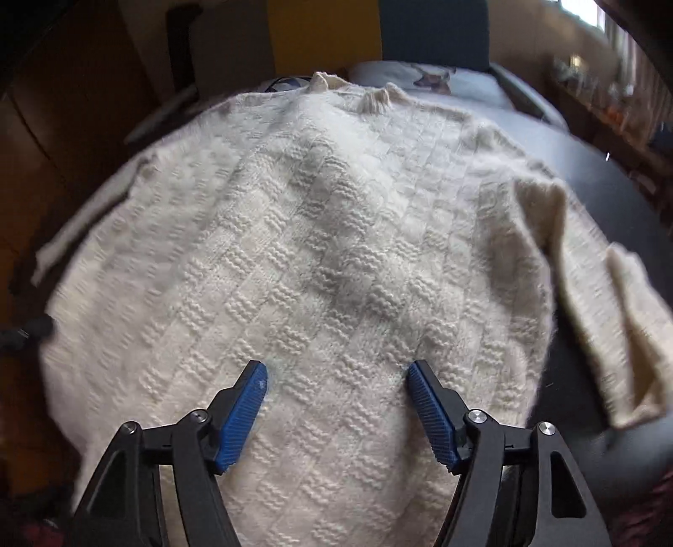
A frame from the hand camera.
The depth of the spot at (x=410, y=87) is 55.9 cm.
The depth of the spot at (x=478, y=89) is 51.4 cm.
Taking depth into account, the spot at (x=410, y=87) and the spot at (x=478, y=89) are 21.8 cm apart.
